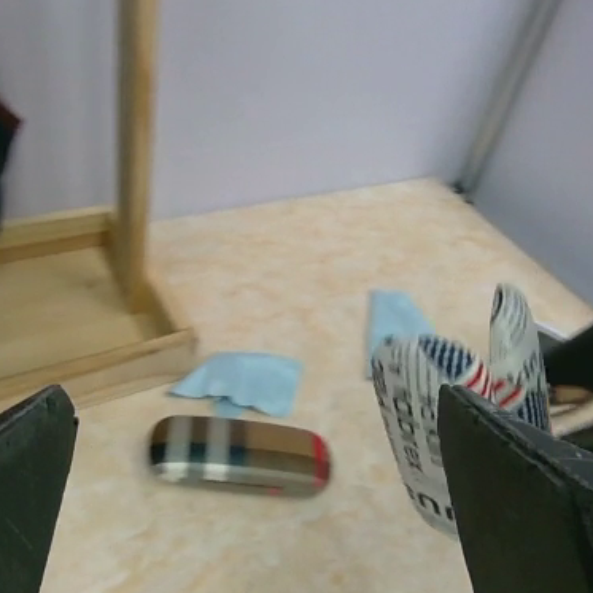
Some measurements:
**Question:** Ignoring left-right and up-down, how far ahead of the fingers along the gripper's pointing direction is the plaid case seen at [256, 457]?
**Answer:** 0.166 m or so.

